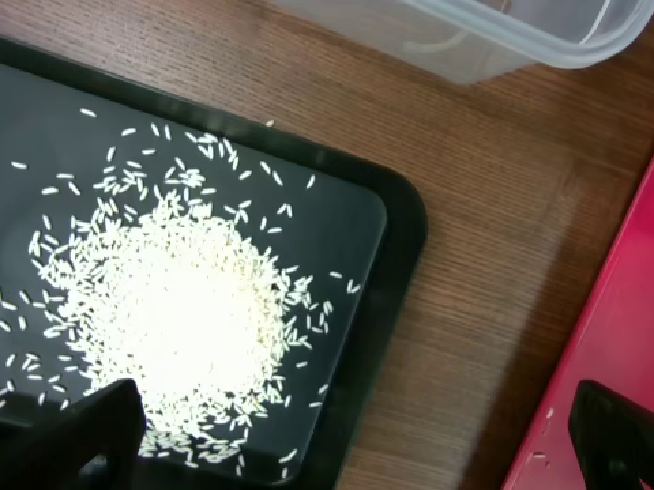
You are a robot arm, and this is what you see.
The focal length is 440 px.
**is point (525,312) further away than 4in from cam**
yep

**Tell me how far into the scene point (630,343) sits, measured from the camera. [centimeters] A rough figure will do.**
roughly 23cm

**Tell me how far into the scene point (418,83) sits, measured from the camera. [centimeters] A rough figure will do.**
roughly 21cm

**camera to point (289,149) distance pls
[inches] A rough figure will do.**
roughly 8in

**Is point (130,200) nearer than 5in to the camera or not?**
nope

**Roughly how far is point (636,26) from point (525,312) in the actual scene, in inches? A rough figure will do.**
roughly 6in

